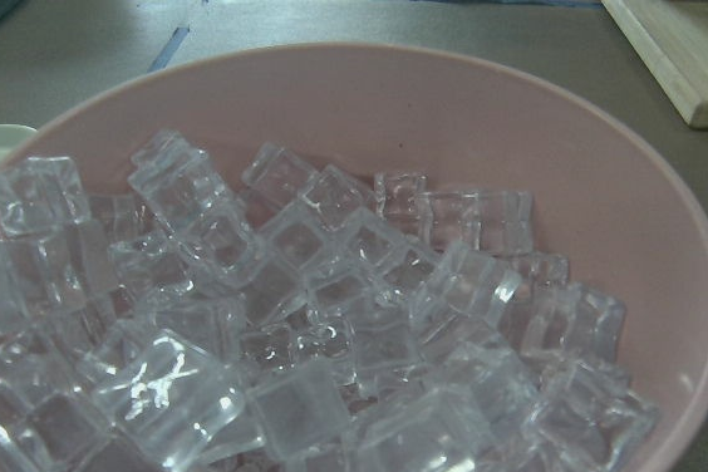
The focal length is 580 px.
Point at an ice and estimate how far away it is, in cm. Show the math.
Pixel: (37, 195)
Endpoints: (24, 159), (48, 229)
Apparent size = √((48 - 24)² + (229 - 159)²) = 74 px
Physical size ≈ 2.2 cm
Depth = focal length × physical size / apparent size = 580 × 2.2 / 74 = 17.2 cm
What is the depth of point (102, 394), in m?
0.131
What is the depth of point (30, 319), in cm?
14.5
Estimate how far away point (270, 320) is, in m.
0.198
